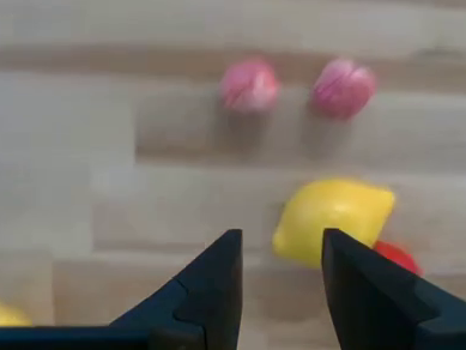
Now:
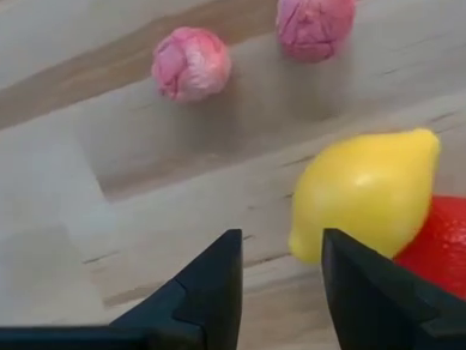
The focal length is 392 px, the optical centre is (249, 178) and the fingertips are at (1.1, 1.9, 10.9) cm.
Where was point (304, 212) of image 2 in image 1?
[292, 221]
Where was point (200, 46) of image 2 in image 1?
[265, 77]
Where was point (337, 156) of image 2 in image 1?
[328, 186]
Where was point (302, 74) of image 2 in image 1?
[317, 124]
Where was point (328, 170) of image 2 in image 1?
[316, 197]
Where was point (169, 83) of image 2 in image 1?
[233, 94]
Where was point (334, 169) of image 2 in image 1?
[321, 197]
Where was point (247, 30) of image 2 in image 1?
[291, 79]
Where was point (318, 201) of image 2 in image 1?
[303, 216]
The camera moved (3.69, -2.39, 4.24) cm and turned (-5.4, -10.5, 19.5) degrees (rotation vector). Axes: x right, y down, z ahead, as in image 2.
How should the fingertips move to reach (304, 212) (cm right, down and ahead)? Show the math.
Match in image 1: (292, 221)
Lens distortion: small
Corrected for the turn = (292, 221) rotated by (5.4, 10.5, -19.5) degrees = (372, 156)
Disparity in x = 372 - 304 = 68 px
Pixels from centre = 372 - 249 = 123 px
Depth = (focal length · move right - pixels from centre · move ahead) / disparity = (392 · 3.69 - 123 · 4.24) / 68 = (1446.48 - 521.52) / 68 = 924.96 / 68 = 13.6 cm
Right of the camera = (x - centre x) · depth / focal length = (304 - 249) · 13.6 / 392 = 1.9 cm
Down from the camera = (y - centre y) · depth / focal length = (212 - 178) · 13.6 / 392 = 1.2 cm
From the fingertips = (right, down, depth) - fingertips = (1.9, 1.2, 13.6) - (1.1, 1.9, 10.9) = (0.8, -0.7, 2.7) cm
Between the fingers? no
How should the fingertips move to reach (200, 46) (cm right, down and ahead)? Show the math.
Match in image 1: (265, 77)
Lens distortion: small
Corrected for the turn = (265, 77) rotated by (5.4, 10.5, -19.5) degrees = (295, 23)
Disparity in x = 295 - 200 = 95 px
Pixels from centre = 295 - 249 = 46 px
Depth = (focal length · move right - pixels from centre · move ahead) / disparity = (392 · 3.69 - 46 · 4.24) / 95 = (1446.48 - 195.04) / 95 = 1251.44 / 95 = 13.2 cm
Right of the camera = (x - centre x) · depth / focal length = (200 - 249) · 13.2 / 392 = -1.6 cm
Down from the camera = (y - centre y) · depth / focal length = (46 - 178) · 13.2 / 392 = -4.4 cm
From the fingertips = (right, down, depth) - fingertips = (-1.6, -4.4, 13.2) - (1.1, 1.9, 10.9) = (-2.7, -6.3, 2.3) cm
Between the fingers? no
